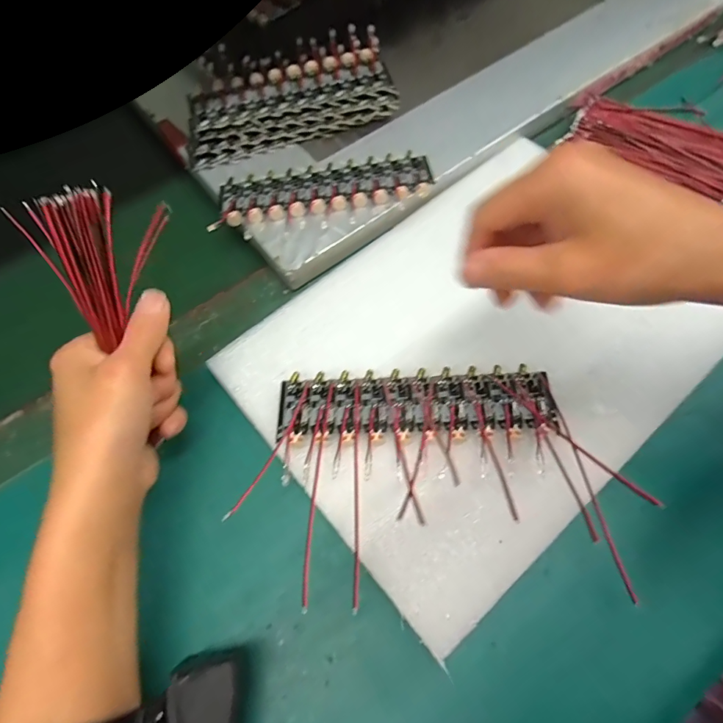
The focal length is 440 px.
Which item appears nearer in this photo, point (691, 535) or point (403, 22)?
point (691, 535)

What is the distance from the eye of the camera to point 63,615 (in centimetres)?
17.1

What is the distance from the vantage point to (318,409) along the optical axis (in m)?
0.271

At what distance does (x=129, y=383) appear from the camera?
209 millimetres

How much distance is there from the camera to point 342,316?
0.299m

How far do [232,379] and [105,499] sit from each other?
111 millimetres

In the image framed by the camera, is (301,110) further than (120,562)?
Yes

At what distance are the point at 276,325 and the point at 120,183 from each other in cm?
59.3

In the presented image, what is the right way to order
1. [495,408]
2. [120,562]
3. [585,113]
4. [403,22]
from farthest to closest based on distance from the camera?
[403,22] → [585,113] → [495,408] → [120,562]

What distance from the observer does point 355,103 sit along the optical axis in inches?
14.29

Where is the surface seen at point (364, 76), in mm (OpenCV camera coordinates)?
(2, -237, 368)

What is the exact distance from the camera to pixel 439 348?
28.0 centimetres

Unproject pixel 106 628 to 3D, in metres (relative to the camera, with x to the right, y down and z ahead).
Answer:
(-0.107, 0.112, 0.186)

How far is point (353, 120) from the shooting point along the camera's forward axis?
370 millimetres

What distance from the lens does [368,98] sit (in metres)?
0.364

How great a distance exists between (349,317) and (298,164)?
0.485 ft

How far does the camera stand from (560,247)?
169 mm

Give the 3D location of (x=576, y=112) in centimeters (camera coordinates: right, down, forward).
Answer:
(19.0, -22.0, 39.1)

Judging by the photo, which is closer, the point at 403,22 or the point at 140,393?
the point at 140,393

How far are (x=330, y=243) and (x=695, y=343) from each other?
0.777 feet

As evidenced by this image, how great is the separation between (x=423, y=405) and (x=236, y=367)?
0.410 ft

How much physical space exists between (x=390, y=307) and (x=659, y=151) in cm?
27.3

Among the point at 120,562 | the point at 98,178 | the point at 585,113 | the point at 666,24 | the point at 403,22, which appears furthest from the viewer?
the point at 98,178
